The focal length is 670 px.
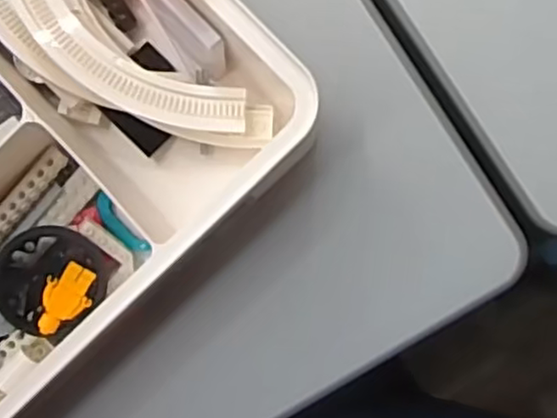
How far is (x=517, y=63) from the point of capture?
15.32 inches

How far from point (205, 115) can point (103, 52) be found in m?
0.064

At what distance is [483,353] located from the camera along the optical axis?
0.997 metres

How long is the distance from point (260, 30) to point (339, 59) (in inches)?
3.34

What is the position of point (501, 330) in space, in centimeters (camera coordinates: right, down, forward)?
(31.9, 17.5, 99.2)

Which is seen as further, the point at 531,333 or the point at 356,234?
the point at 531,333

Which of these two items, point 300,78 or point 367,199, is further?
point 367,199

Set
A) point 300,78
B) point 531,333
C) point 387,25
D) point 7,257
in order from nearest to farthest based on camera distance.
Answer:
point 300,78 → point 7,257 → point 387,25 → point 531,333

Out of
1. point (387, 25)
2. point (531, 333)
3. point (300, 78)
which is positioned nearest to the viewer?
point (300, 78)

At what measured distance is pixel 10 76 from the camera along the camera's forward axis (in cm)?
36.4

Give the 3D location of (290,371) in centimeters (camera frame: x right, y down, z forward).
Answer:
(0.7, 9.4, 38.4)

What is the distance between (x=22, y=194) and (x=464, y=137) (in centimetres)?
24.4

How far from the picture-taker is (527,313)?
0.981 m

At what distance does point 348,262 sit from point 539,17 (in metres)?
0.172

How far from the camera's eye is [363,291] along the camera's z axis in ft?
1.242

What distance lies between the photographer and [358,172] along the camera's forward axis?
1.251 feet

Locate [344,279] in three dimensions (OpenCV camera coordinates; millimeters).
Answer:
(37, 40, 381)

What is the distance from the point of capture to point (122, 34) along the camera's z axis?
369mm

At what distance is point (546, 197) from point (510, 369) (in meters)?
0.677

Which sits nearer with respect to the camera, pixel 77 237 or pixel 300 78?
pixel 300 78

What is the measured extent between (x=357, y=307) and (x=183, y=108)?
146 millimetres

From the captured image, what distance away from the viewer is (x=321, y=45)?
15.15 inches

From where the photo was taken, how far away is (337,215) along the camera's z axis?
0.382m
